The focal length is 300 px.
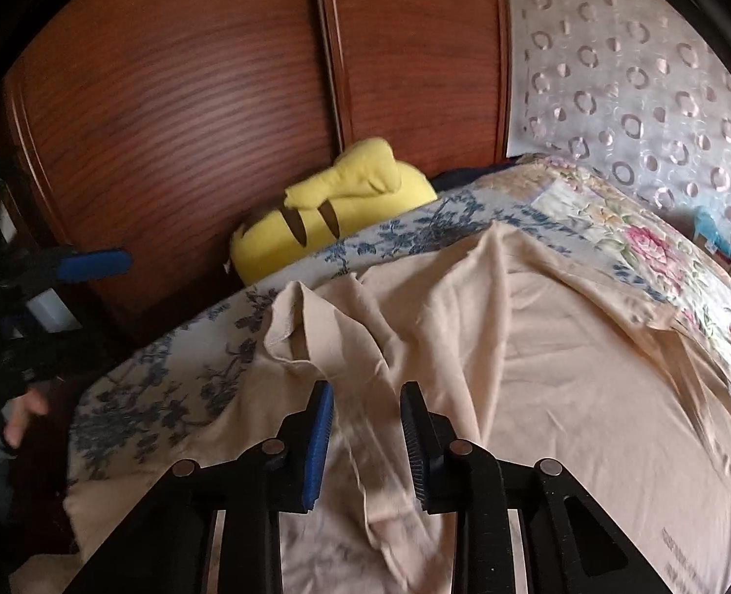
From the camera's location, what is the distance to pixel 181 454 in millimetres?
121

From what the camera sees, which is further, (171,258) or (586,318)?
(171,258)

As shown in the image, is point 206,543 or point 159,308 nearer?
point 206,543

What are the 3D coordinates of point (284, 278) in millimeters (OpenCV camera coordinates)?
(-59, -14, 216)

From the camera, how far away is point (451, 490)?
63 millimetres

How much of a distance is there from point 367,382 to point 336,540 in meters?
0.073

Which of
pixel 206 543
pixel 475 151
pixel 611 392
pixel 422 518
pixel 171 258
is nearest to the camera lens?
pixel 206 543

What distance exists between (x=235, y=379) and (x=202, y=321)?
0.063 m

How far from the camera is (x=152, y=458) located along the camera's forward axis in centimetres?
12.3

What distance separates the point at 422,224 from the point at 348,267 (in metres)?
0.079

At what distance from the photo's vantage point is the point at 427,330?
5.86 inches

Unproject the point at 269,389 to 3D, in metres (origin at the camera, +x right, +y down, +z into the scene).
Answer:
(-0.046, 0.044, 0.136)

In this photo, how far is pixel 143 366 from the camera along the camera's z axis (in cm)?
17.0

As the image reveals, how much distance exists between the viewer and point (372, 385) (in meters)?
0.132

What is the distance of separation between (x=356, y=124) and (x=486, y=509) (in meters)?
0.725

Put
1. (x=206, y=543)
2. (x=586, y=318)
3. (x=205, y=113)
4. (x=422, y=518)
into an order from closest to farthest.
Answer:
(x=206, y=543), (x=422, y=518), (x=586, y=318), (x=205, y=113)

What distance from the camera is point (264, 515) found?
0.162 ft

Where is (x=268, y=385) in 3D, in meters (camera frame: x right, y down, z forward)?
(-0.047, 0.042, 0.137)

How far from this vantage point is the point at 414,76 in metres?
0.621

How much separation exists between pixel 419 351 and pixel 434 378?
17 mm

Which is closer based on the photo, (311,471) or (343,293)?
(311,471)

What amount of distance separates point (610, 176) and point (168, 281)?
2055 millimetres

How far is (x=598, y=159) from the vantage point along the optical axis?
122.9 centimetres
